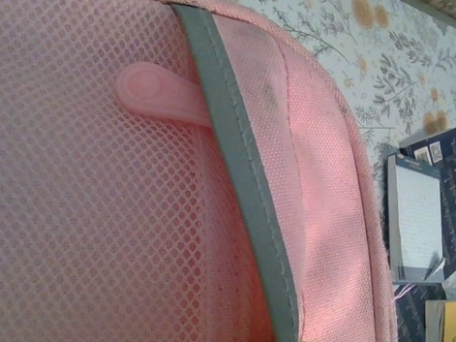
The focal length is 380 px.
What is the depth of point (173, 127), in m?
0.099
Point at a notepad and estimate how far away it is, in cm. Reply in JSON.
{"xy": [413, 197], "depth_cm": 44.1}
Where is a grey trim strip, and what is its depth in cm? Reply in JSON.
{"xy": [218, 81], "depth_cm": 9.1}
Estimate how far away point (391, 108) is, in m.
0.467
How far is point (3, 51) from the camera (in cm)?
8.9
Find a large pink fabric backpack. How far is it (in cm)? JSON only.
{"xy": [117, 279], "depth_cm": 9.1}
